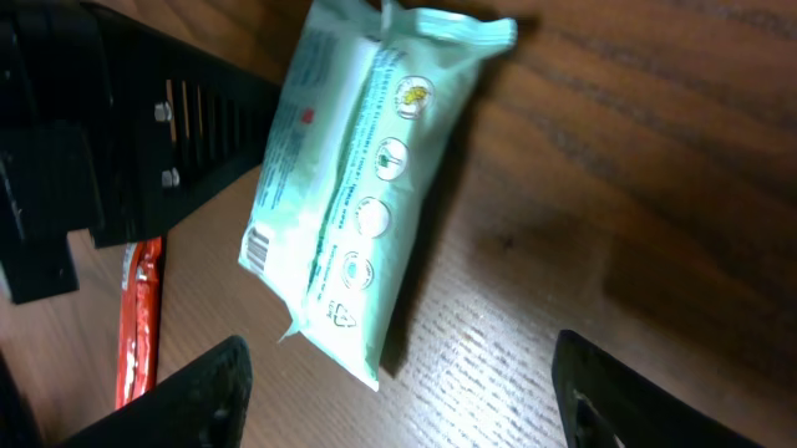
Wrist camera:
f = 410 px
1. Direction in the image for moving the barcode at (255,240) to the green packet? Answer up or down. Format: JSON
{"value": "up"}
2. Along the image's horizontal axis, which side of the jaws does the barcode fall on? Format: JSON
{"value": "left"}
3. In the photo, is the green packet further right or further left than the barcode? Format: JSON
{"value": "right"}
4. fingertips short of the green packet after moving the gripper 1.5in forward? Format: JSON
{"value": true}
